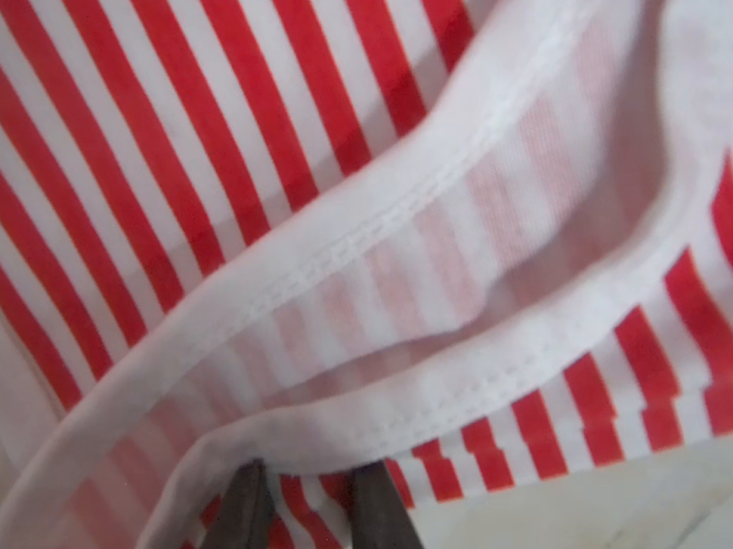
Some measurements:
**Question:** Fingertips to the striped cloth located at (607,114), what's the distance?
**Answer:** 8.1 cm

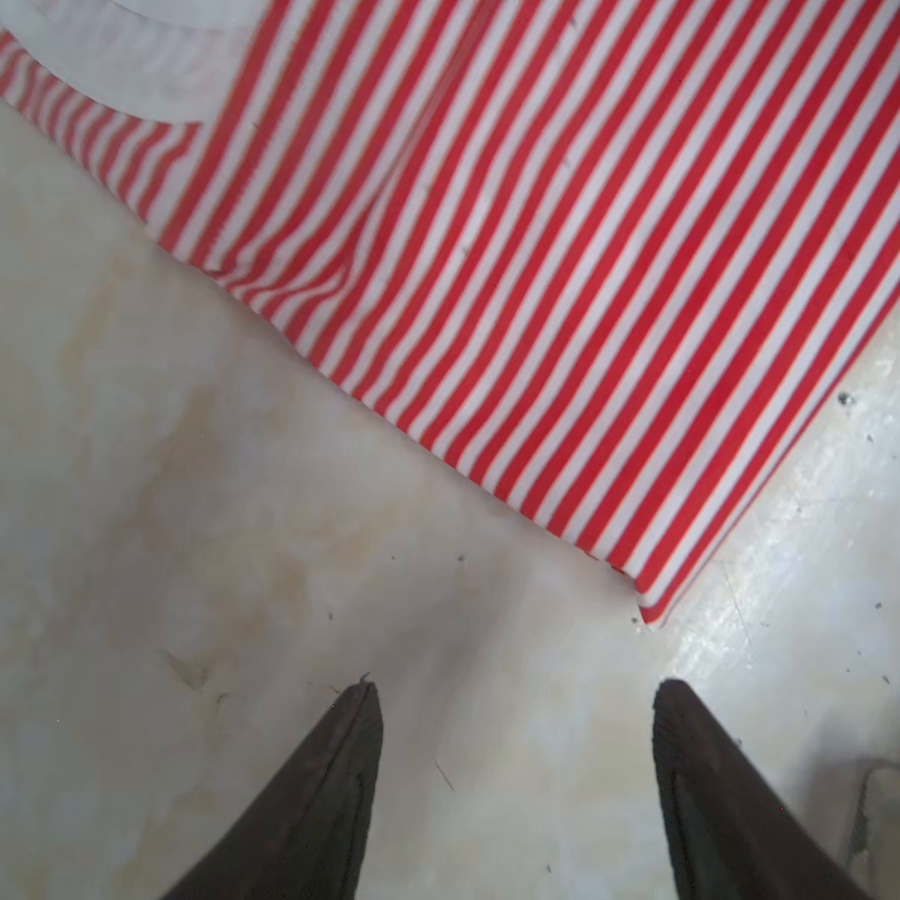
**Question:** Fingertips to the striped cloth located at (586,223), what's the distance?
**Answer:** 13.2 cm

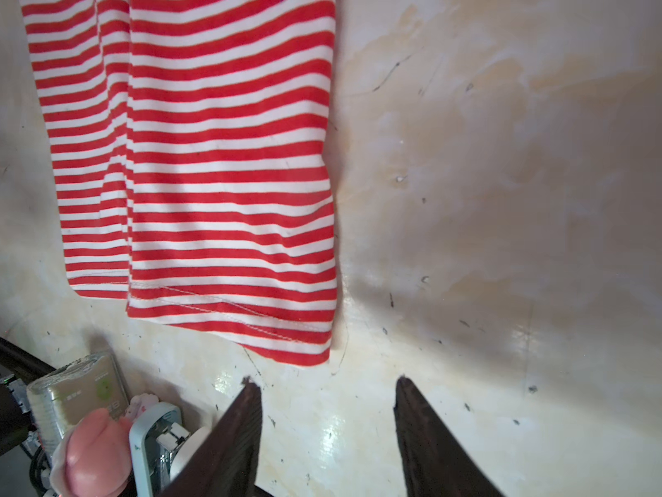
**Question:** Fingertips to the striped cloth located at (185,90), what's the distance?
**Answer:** 14.3 cm

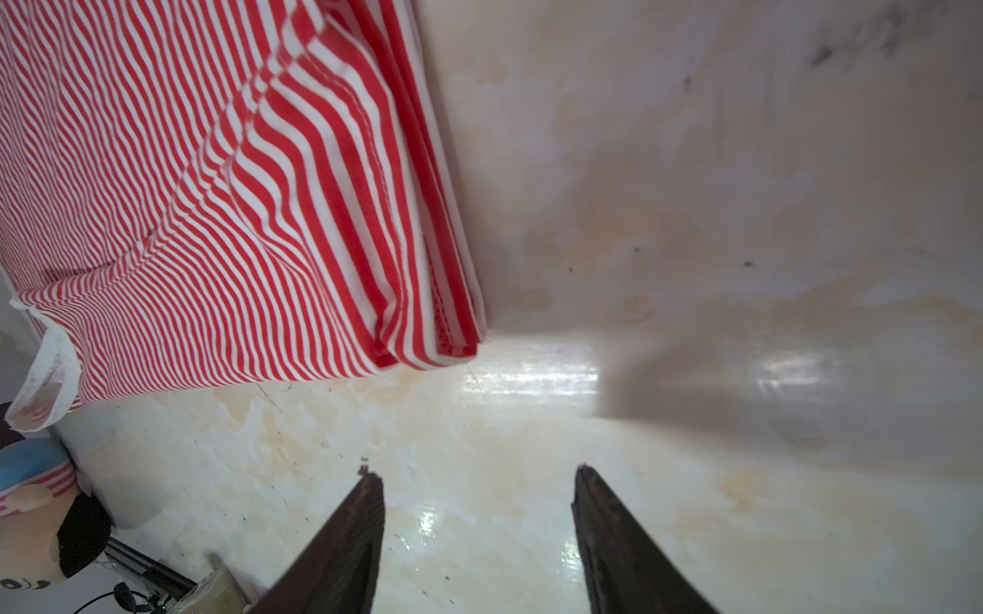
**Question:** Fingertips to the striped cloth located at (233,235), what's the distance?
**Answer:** 15.0 cm

